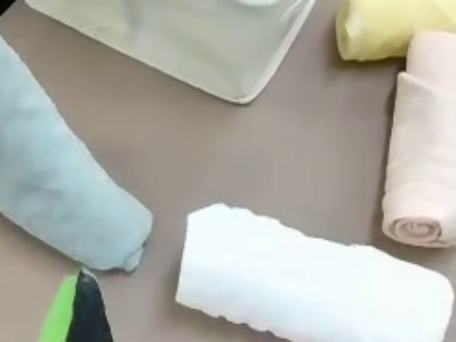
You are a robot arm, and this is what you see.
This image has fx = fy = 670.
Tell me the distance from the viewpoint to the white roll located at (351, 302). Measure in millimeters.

about 475 millimeters

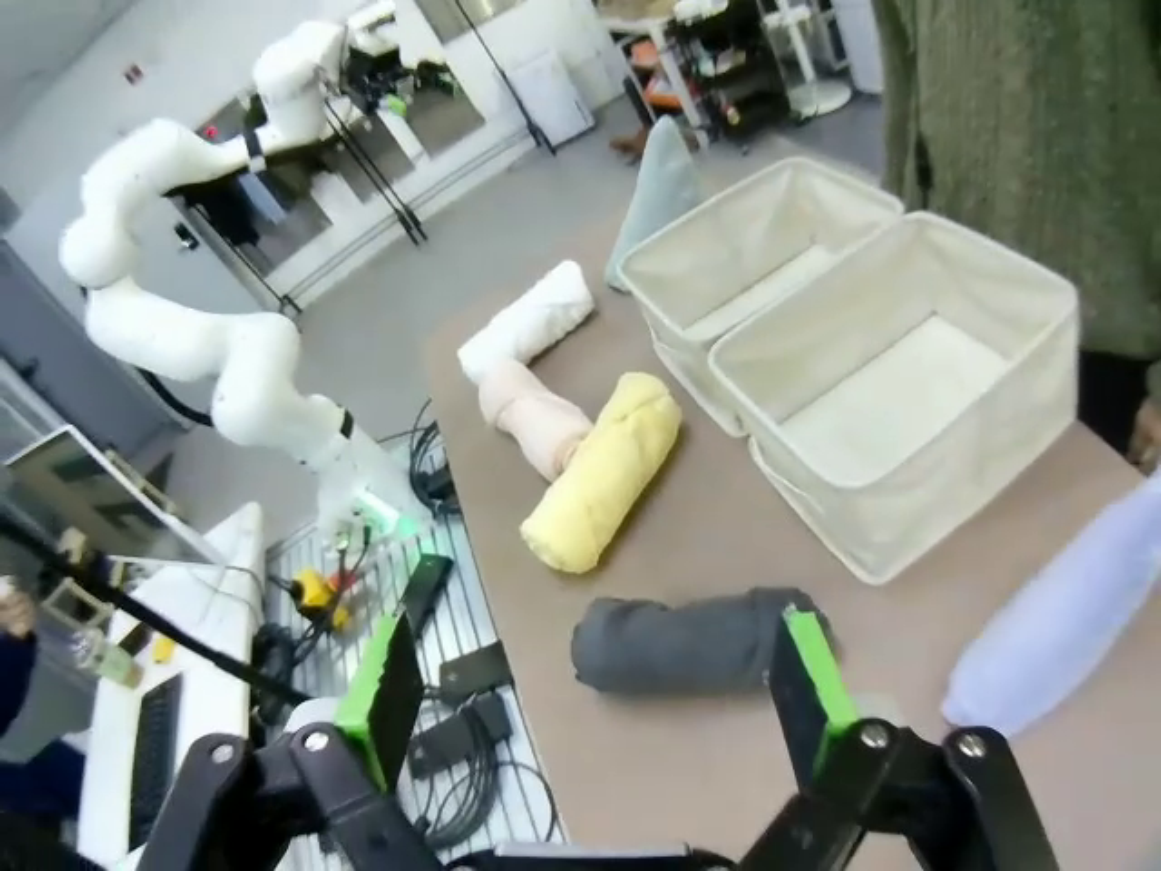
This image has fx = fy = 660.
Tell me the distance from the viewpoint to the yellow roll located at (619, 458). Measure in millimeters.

about 655 millimeters

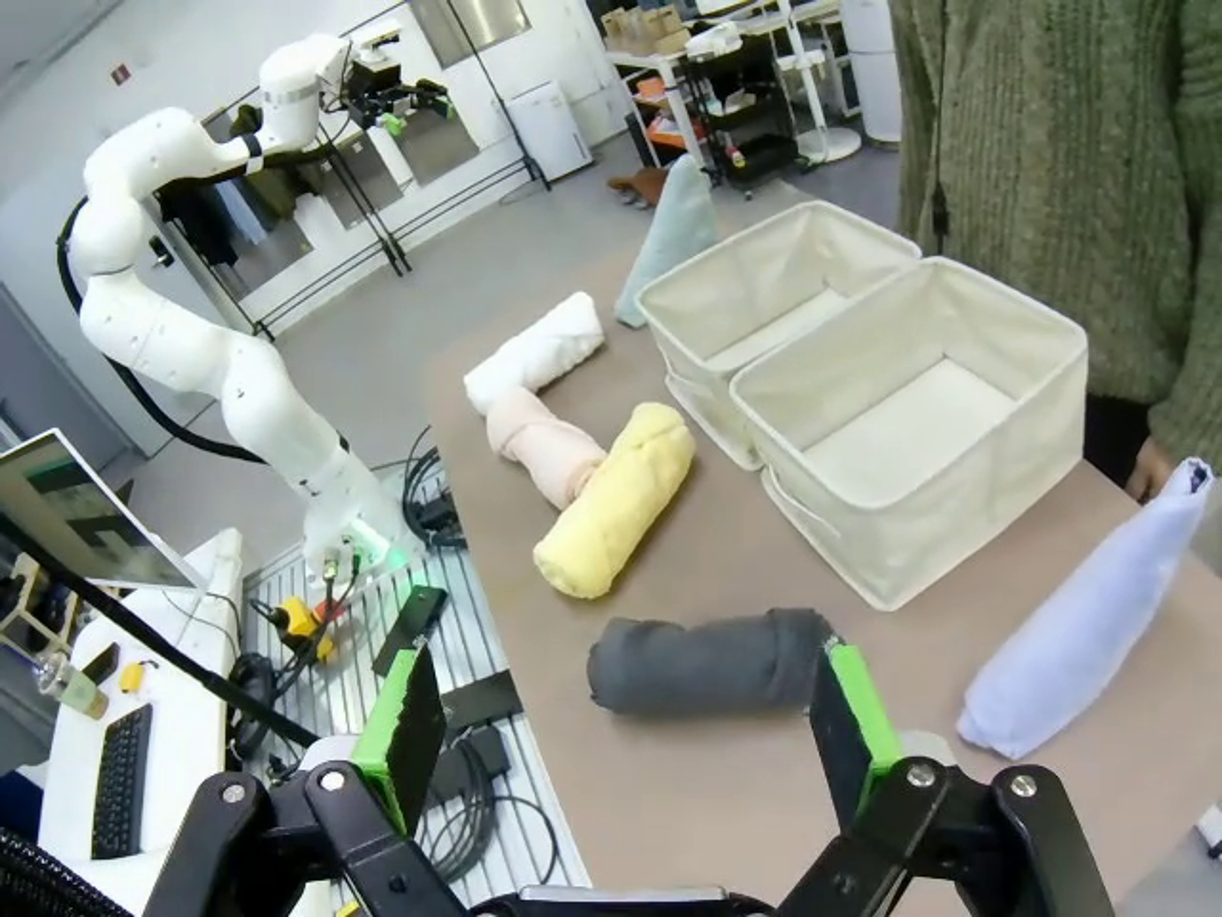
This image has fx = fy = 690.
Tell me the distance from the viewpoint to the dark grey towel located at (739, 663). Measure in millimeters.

about 512 millimeters

